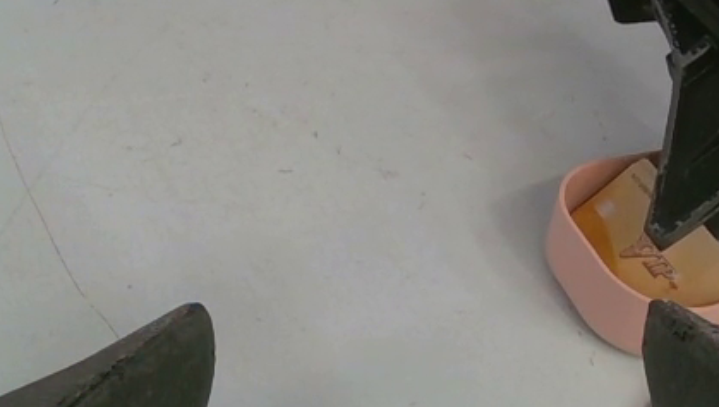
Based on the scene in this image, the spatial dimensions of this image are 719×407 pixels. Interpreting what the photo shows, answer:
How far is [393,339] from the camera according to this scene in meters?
0.33

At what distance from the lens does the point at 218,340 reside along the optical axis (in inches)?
12.81

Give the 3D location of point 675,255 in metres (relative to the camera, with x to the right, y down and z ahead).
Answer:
(0.152, 0.025, 0.340)

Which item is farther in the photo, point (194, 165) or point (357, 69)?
point (357, 69)

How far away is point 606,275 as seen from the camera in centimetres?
31.2

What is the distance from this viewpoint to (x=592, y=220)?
1.198ft

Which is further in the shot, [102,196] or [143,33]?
[143,33]

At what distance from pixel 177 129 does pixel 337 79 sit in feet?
0.35

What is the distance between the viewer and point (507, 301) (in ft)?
1.15

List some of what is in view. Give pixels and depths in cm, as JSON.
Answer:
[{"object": "bench", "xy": [220, 126], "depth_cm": 43.1}]

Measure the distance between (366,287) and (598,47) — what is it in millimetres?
295

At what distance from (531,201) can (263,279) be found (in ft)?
0.51

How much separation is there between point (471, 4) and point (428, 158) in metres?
0.20

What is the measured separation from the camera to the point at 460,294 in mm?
352

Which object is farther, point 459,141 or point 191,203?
point 459,141

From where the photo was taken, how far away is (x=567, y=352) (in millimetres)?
330

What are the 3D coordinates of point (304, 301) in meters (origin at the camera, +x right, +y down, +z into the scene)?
(-0.025, 0.045, 0.344)

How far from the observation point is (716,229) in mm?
334
